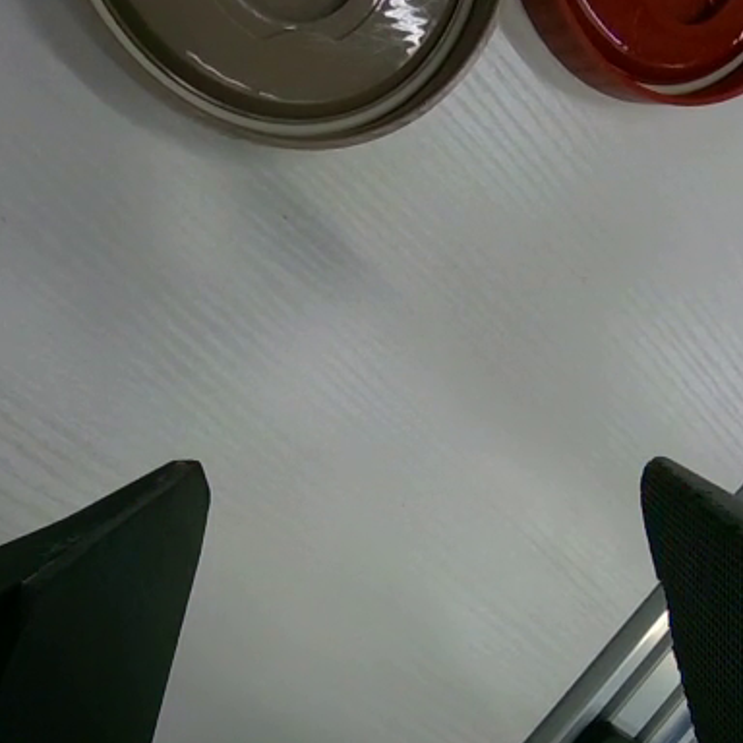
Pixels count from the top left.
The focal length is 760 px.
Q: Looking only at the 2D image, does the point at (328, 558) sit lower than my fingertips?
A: yes
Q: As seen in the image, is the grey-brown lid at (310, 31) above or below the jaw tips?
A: above
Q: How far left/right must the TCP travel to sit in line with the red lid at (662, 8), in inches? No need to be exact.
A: 3 inches right
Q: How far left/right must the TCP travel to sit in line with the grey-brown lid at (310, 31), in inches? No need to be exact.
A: 1 inch left
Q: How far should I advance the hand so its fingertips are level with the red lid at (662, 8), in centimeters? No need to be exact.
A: approx. 16 centimeters
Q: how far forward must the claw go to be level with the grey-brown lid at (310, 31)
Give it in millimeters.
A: approx. 111 millimeters
